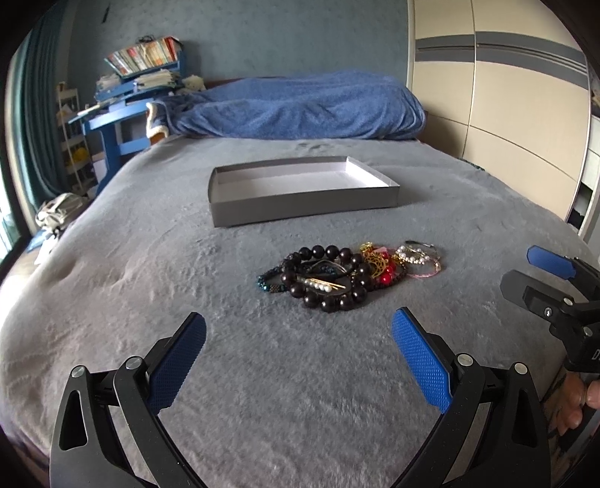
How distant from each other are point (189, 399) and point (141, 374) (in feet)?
0.28

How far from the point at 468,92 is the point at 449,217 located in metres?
1.49

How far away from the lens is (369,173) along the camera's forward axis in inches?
16.76

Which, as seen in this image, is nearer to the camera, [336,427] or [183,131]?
[336,427]

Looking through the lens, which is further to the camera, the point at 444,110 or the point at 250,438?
the point at 444,110

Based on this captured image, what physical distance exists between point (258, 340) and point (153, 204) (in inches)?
13.66

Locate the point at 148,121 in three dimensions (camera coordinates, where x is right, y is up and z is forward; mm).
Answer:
(-701, 571, 799)

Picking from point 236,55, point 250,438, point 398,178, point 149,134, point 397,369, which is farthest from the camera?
point 236,55

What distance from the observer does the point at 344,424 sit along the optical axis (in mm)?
105

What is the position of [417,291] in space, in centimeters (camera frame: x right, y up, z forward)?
(11.6, -4.6, 20.5)

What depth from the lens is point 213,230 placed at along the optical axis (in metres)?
0.29

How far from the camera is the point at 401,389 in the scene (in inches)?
4.82

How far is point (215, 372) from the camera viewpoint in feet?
0.45

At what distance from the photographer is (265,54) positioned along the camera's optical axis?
1326 mm

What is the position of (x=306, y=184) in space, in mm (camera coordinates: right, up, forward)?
(13, 112, 428)

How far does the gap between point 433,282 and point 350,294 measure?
10.2cm

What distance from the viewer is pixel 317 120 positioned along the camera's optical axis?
958 mm

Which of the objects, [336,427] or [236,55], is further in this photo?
[236,55]

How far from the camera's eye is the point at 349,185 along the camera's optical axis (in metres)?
0.42

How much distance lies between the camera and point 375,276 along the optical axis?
0.713ft

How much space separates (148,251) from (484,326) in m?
0.39

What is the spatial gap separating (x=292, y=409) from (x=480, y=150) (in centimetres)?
169.0

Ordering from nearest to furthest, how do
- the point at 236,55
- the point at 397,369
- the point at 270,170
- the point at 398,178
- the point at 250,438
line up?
the point at 250,438, the point at 397,369, the point at 270,170, the point at 398,178, the point at 236,55
